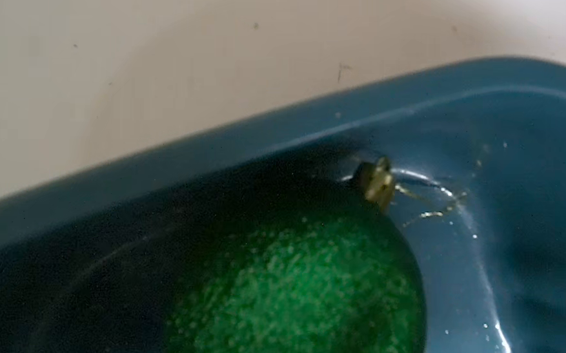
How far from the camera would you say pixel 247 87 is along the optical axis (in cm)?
12.5

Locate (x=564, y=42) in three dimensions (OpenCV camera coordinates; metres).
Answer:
(0.099, -0.044, 0.138)

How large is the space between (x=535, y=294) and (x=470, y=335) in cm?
2.4

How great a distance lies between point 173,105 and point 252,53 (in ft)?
0.085

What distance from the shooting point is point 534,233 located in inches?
4.56

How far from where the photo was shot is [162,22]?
12.2 cm

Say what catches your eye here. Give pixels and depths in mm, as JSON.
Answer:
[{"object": "glittery green bauble", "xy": [295, 343], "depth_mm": 82}]

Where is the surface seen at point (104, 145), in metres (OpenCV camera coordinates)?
(-0.046, -0.008, 0.122)

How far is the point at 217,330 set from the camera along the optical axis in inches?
3.37

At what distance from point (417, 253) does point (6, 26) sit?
0.127m

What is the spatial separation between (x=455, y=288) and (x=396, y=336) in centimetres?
6.1

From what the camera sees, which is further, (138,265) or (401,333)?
(138,265)

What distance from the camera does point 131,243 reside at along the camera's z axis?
0.389 feet

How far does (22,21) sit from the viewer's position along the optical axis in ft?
0.386

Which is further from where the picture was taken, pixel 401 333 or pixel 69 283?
pixel 69 283

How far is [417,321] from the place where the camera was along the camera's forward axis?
0.089 m

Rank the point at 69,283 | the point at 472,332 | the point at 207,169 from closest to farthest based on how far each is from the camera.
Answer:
the point at 207,169 < the point at 69,283 < the point at 472,332

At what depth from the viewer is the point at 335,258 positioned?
0.278 feet
